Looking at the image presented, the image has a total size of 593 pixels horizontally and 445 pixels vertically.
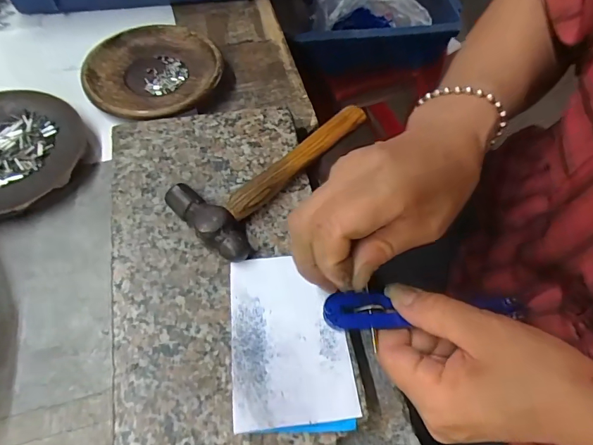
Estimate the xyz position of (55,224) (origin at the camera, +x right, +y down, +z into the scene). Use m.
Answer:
(-0.171, 0.001, 0.289)

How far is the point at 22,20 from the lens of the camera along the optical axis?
400 millimetres

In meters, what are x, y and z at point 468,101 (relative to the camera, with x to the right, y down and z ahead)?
(0.107, -0.075, 0.254)

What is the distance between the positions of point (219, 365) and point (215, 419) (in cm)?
2.6

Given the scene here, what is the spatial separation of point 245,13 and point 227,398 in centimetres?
37.9

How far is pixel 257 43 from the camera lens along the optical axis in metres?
0.402

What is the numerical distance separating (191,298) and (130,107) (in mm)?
182

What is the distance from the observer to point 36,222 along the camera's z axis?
289 mm

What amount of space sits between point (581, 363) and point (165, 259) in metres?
0.226

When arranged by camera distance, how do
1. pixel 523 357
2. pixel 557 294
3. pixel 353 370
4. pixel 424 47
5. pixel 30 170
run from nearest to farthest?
1. pixel 523 357
2. pixel 353 370
3. pixel 557 294
4. pixel 30 170
5. pixel 424 47

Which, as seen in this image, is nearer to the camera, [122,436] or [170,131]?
[122,436]

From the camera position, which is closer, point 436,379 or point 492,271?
point 436,379

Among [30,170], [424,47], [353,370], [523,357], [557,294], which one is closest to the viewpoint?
[523,357]

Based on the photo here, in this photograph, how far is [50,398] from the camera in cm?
23.4

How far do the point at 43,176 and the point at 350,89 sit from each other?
1.585 feet

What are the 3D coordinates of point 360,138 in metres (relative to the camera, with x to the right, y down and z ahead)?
(0.172, -0.228, 1.106)

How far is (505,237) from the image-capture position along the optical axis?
307 mm

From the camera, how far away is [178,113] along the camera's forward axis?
328 millimetres

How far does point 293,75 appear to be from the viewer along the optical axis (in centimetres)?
38.1

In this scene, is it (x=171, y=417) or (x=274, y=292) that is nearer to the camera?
(x=171, y=417)

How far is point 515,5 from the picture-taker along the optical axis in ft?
1.028

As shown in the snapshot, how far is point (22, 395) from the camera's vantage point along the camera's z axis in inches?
9.23

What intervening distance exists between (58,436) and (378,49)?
53.9 cm
